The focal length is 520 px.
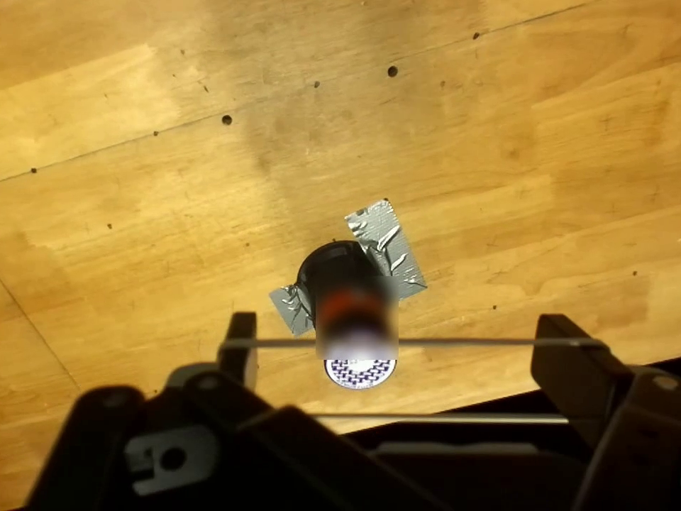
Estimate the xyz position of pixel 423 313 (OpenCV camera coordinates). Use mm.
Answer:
(98, 69, 629)

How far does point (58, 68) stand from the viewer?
0.45m

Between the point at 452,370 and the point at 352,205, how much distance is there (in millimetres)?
276

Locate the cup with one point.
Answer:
(332, 266)

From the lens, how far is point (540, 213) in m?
0.57

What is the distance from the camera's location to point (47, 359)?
0.62m

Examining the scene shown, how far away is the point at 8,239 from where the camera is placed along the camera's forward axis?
528mm

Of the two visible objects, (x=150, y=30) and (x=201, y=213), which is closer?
(x=150, y=30)

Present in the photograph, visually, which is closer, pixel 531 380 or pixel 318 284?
pixel 318 284

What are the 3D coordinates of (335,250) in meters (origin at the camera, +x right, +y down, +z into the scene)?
(-0.006, -0.005, 0.560)

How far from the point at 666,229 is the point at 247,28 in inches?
19.39

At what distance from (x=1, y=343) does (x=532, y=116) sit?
645 mm

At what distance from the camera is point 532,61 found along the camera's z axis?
0.49 m

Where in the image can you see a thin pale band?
(467, 342)

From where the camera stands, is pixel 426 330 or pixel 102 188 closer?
pixel 102 188

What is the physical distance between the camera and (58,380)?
63.7 centimetres

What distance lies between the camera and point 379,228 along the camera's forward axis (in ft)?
1.84

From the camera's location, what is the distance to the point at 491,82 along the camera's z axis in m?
0.50

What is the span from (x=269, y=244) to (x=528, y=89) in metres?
0.29
